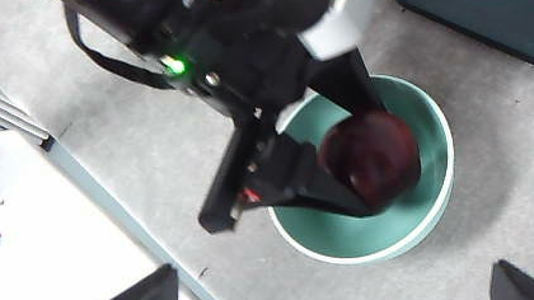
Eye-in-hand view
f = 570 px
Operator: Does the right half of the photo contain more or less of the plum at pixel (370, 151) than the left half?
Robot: more
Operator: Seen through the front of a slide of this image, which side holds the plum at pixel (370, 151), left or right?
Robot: right
